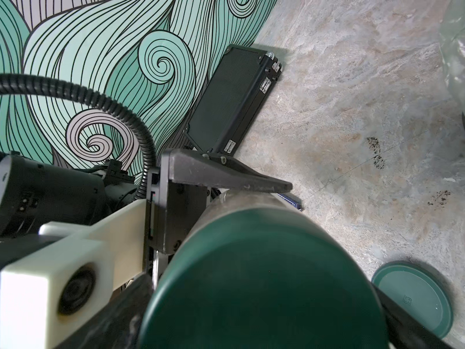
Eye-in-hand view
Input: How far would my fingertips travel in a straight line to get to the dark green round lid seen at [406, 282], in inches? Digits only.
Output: 10.9
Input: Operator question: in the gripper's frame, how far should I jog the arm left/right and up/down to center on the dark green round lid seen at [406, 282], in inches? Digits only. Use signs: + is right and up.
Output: 8.2, -5.8
